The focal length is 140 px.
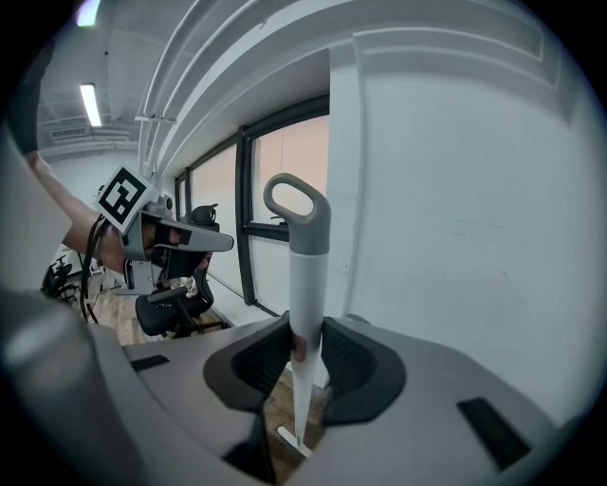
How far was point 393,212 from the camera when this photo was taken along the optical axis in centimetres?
40.1

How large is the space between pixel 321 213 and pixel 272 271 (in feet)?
3.900

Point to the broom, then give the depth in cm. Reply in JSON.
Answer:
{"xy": [303, 286], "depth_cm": 8.3}

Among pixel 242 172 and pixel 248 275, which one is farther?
pixel 248 275

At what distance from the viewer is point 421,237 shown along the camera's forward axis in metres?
0.367

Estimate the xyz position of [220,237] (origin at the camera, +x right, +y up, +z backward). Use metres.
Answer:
(-0.126, 0.012, -0.194)

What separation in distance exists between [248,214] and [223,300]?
3.344ft

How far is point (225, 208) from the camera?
1395mm

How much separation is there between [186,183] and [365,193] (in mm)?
2737

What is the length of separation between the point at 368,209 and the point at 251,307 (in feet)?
4.630

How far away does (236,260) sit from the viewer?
1444 mm

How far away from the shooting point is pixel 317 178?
2.736 ft

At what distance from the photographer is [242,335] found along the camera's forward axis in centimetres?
7.0

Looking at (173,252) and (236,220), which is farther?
(236,220)

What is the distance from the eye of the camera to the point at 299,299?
86mm

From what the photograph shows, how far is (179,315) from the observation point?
25.88 inches

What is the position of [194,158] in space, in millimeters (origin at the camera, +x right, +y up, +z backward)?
(-1528, 1210, -1507)

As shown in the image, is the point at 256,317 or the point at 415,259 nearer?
the point at 415,259
